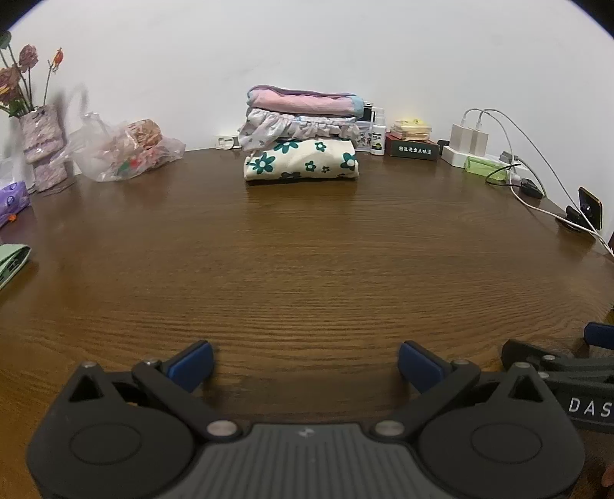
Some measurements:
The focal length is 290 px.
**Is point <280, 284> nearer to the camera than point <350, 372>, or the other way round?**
point <350, 372>

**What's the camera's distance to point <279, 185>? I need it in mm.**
~366 millimeters

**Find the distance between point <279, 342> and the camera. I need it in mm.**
~167 millimeters

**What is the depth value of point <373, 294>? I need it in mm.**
~200 millimeters

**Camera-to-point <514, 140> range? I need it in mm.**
~537 millimeters

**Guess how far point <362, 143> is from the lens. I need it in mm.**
~512 millimeters

